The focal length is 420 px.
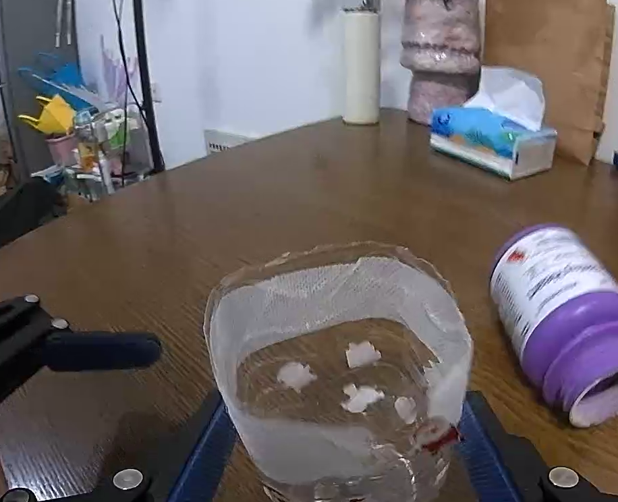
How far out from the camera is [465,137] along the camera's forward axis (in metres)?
0.458

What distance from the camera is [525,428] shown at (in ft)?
0.527

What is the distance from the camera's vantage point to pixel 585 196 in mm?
394

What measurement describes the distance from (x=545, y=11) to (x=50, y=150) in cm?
260.0

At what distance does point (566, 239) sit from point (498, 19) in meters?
0.529

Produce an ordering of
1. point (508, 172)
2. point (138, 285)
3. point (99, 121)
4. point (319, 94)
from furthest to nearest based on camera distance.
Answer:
point (99, 121) > point (319, 94) > point (508, 172) > point (138, 285)

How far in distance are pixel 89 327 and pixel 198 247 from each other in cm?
11.2

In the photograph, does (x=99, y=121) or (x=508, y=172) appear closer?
(x=508, y=172)

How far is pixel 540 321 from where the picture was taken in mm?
159

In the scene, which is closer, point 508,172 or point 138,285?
point 138,285

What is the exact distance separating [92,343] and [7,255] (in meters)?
0.303

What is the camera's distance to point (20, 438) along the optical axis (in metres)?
0.168

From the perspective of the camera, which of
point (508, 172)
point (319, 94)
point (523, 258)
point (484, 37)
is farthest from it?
point (319, 94)

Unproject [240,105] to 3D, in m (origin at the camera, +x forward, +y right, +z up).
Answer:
(1.169, -0.207, 0.432)

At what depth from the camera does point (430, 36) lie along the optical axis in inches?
21.95

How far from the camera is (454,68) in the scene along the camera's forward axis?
57.3 cm

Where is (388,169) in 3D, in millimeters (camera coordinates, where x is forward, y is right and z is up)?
(459, 89, 94)

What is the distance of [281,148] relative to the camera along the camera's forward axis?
0.547 meters

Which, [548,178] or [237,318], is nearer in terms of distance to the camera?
[237,318]

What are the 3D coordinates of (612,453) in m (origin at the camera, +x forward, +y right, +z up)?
(0.137, 0.141, -0.092)

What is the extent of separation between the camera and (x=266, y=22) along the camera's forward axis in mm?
960

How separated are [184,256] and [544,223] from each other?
0.315 meters

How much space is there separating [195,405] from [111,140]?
1665 millimetres
